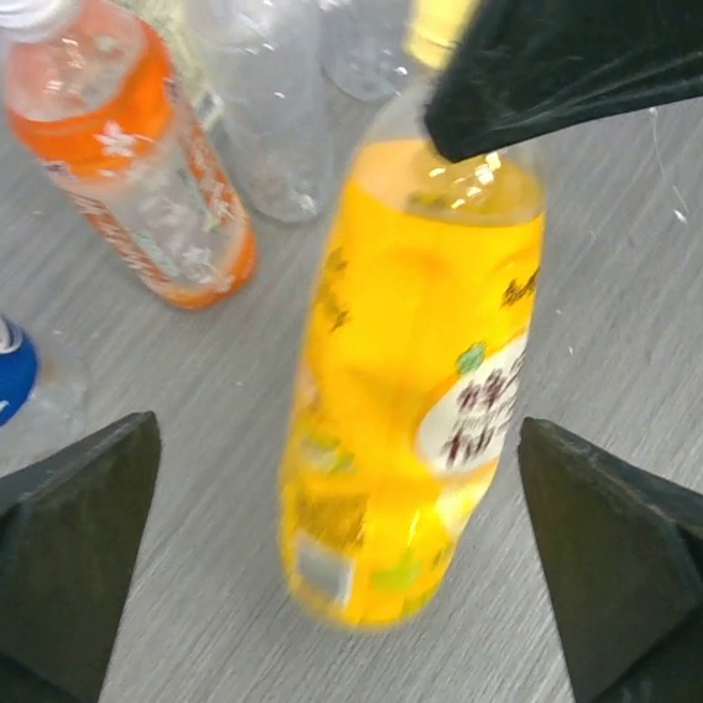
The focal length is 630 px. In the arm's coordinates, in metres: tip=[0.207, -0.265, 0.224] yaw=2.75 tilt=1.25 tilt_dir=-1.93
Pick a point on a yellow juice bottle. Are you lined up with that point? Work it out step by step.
Yellow juice bottle: at (409, 381)
Where the gripper would land if lowered straight down: (348, 466)
Error right in the picture ~ 0.018 m
Error up in the picture ~ 0.016 m
Picture right, in the arm's axes = (cos(yaw), sin(yaw)) = (cos(2.75), sin(2.75)) = (-0.924, 0.382)
Picture up, in the arm's axes = (-sin(yaw), cos(yaw)) = (-0.382, -0.924)
Move = error right * picture right + error up * picture up = 0.018 * (-0.924, 0.382) + 0.016 * (-0.382, -0.924) = (-0.023, -0.008) m
Goal = tip + move = (0.207, -0.265) + (-0.023, -0.008) = (0.184, -0.273) m
Distance to move = sqrt((-0.023)**2 + (-0.008)**2) = 0.024 m
Lined up (within 0.02 m)? 0.024 >= 0.02, so no
